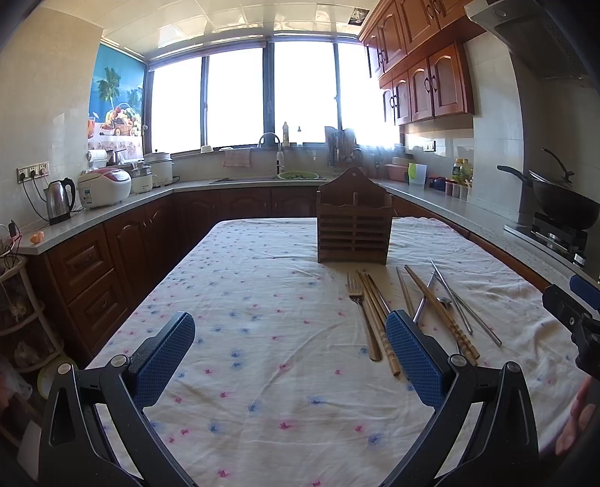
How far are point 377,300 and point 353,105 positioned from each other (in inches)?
86.36

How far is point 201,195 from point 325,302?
140.1cm

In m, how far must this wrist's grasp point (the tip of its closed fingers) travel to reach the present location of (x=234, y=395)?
0.129

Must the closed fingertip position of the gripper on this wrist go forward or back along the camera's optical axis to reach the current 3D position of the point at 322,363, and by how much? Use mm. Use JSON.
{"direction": "forward", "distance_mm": 90}

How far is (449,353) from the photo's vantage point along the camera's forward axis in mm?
204

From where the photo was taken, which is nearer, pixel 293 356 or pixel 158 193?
pixel 293 356

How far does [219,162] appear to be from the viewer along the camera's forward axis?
193.5 cm

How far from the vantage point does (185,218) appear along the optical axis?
5.088ft

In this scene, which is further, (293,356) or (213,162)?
(213,162)

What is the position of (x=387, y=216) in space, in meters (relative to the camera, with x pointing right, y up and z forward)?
(0.186, 0.055, 0.407)

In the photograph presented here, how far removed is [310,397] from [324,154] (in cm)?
196.6

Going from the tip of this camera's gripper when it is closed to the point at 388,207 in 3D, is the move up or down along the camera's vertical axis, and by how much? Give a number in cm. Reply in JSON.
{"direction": "up", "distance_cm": 10.6}

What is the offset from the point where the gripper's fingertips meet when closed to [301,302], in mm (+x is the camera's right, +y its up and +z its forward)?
(19, -48, 200)

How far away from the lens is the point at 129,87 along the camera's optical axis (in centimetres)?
145.1

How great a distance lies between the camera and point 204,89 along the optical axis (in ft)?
6.028

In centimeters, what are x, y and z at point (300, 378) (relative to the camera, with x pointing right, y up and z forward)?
(1.2, -13.2, 20.3)

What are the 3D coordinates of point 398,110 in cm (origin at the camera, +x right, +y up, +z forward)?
(87.1, 107.7, 146.4)

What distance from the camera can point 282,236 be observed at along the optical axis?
1.985 feet

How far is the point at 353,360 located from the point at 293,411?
89mm

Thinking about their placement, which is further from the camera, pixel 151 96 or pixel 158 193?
pixel 151 96

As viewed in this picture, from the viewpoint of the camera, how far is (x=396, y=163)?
1726 millimetres

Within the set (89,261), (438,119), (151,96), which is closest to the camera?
(89,261)

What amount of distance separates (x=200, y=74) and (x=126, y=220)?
5.934 ft

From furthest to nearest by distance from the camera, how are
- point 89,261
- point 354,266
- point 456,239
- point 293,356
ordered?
point 89,261 > point 456,239 > point 354,266 > point 293,356

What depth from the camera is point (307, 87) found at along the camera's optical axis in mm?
1849

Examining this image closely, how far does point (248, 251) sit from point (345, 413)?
15.72 inches

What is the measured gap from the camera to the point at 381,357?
0.221m
